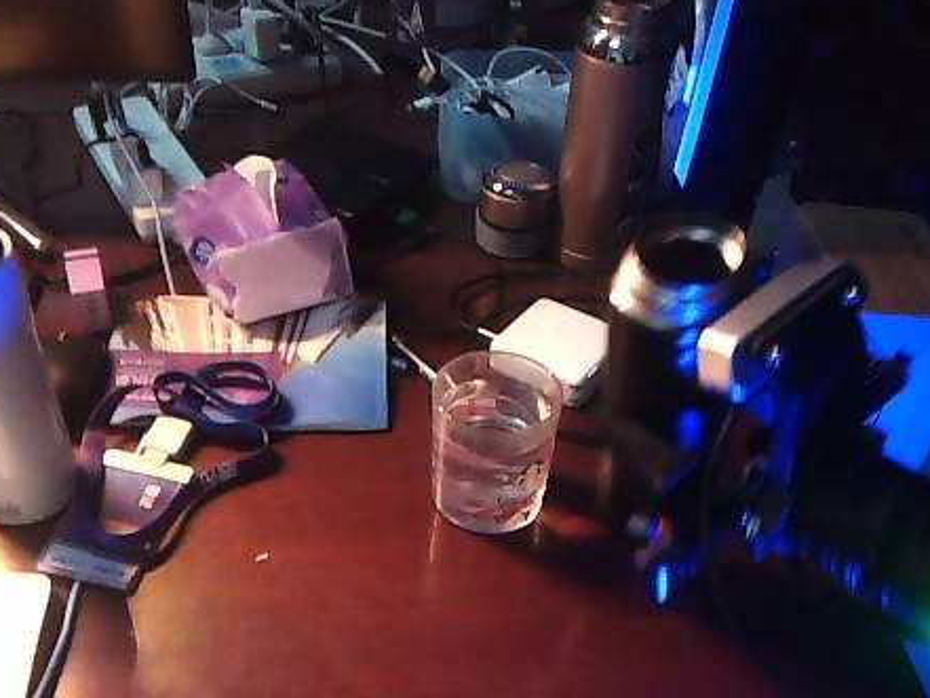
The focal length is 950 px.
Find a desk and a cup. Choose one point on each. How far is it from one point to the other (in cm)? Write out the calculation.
Desk: at (370, 692), depth ≈ 53.0 cm
Cup: at (494, 443), depth ≈ 56.2 cm
Gap in the image plane ≈ 15.6 cm
Depth gap = 56.2 − 53.0 = 3.2 cm
Distance = √(gap in the image plane² + depth gap²) = √(15.6² + 3.2²) = 15.9 cm
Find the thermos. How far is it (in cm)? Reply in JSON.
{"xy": [663, 367], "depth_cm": 42.4}
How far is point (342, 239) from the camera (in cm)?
72.9
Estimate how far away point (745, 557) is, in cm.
61.1
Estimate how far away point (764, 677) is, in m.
0.546
